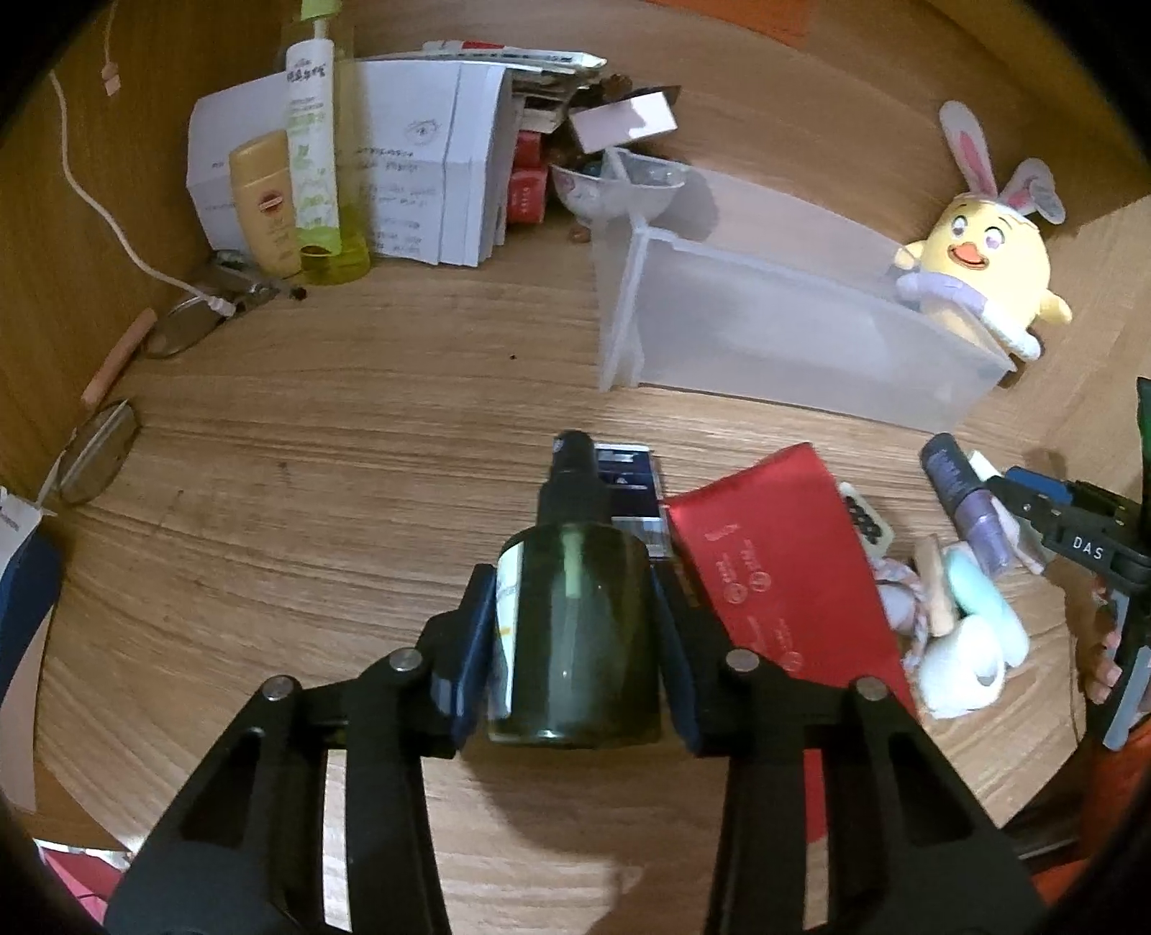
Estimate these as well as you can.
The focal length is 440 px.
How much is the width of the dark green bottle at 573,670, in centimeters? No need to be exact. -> Best guess: 4 centimeters.
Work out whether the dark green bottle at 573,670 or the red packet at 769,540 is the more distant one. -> Looks like the red packet.
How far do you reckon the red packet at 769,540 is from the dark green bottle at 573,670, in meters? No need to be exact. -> It comes to 0.07 meters.
